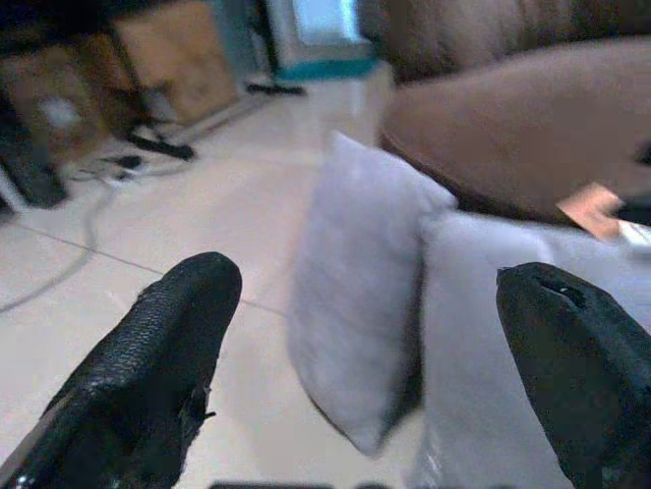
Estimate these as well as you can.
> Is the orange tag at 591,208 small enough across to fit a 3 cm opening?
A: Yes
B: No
B
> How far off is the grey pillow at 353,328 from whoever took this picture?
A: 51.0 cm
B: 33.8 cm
A
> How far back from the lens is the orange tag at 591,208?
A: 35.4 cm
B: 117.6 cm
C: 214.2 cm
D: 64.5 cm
A
